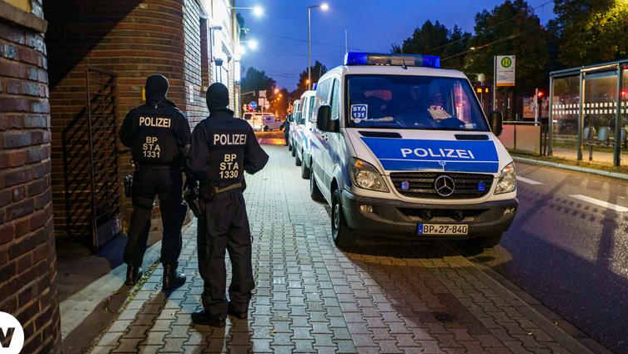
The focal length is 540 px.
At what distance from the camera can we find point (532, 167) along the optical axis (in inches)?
674

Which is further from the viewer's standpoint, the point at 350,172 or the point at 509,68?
the point at 509,68

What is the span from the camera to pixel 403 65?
7.82 m

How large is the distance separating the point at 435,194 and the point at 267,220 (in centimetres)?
341

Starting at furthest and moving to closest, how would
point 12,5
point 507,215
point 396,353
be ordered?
1. point 507,215
2. point 396,353
3. point 12,5

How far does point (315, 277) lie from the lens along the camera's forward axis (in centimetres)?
555

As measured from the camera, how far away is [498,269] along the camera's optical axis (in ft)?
20.1

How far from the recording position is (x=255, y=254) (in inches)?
254

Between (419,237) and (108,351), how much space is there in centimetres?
339

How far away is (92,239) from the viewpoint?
6228mm

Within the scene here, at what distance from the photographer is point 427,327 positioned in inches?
169

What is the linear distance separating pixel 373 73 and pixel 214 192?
3904mm

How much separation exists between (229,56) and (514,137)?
11.9 m

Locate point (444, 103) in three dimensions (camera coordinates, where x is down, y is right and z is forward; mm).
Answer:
(-975, 1729, 7170)

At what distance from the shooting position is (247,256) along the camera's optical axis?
14.3 feet

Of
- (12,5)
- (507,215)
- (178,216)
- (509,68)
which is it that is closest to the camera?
(12,5)

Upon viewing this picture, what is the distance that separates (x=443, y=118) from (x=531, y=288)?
8.09ft

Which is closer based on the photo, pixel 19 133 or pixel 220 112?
pixel 19 133

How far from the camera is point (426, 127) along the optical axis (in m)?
6.80

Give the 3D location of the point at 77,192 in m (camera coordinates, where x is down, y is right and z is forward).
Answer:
(0.20, -3.06, 6.95)

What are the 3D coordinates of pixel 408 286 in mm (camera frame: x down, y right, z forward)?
(1084, 930, 5344)

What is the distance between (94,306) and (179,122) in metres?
1.77

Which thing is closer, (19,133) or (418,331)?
(19,133)
